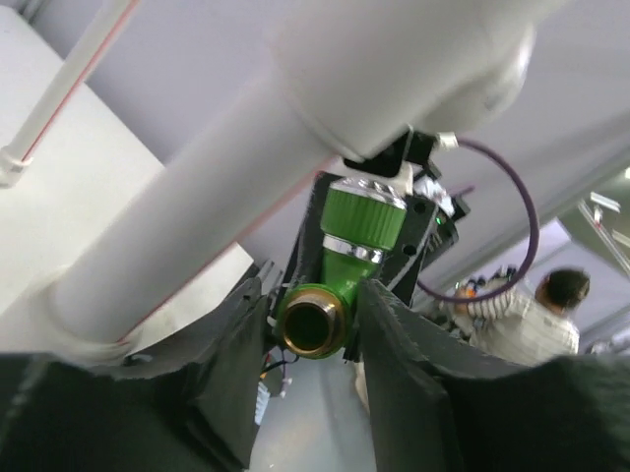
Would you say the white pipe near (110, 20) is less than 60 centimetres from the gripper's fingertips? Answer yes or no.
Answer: Yes
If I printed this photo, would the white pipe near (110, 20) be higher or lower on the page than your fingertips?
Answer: Higher
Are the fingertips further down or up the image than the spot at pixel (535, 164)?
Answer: Down
